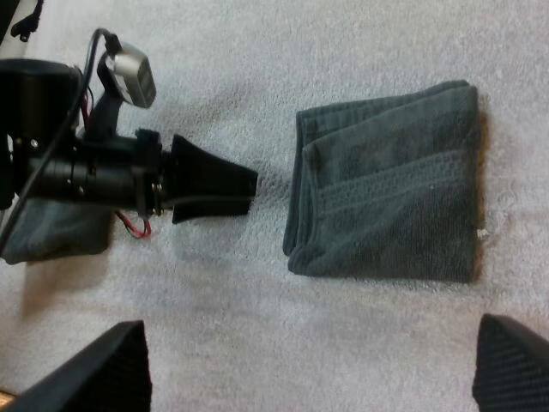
Query: How far back from the lens is the spot at (367, 178) in centimeters? Digits only.
Result: 41.6
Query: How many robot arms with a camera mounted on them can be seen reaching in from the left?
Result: One
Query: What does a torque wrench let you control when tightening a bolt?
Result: How much torque is applied
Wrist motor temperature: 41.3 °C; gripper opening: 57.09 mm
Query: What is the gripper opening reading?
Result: 57.09 mm
Query: distance camera the folded towel seen at (390, 184)
[centimeters] Digits only.
Result: 40.4
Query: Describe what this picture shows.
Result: A black robot arm with a small camera on it reaches over a pale, fuzzy surface where dark cloths lie, one of them folded into a rough square, with dark gripper fingers at the lower corners.
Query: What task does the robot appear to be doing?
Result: Folding or handling cloths
